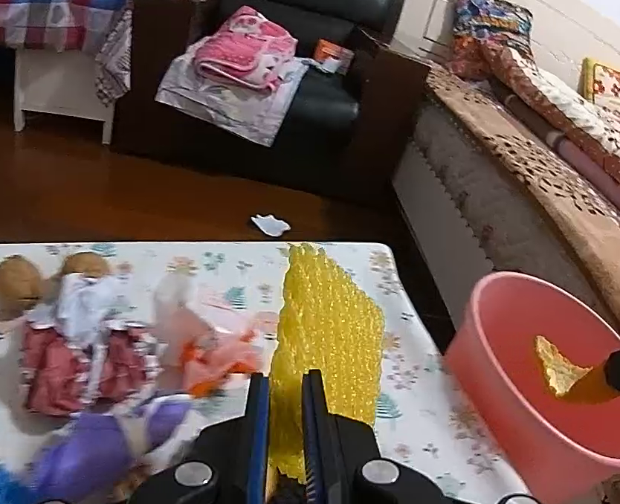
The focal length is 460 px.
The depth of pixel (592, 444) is 378 millimeters.
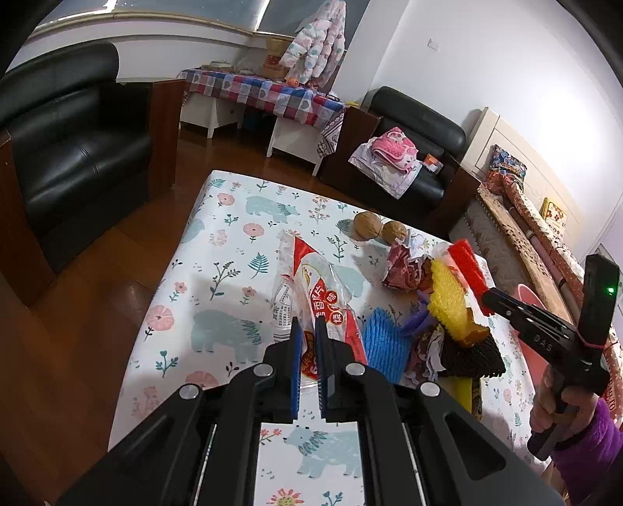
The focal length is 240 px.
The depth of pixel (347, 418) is 64 millimeters.
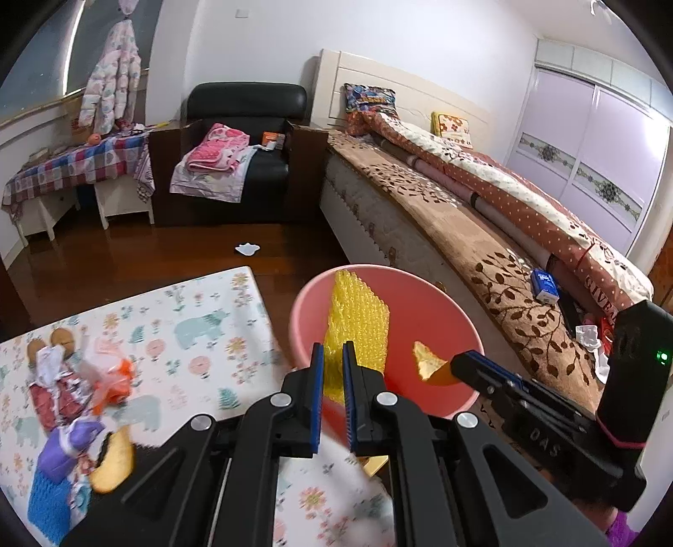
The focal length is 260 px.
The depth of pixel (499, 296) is 420 millimeters.
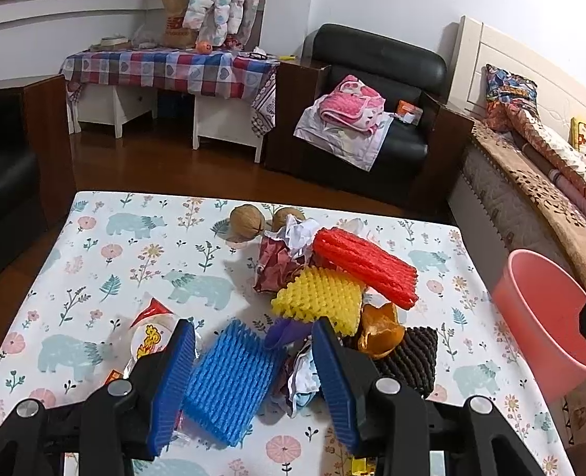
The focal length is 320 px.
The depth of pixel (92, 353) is 199 millimeters.
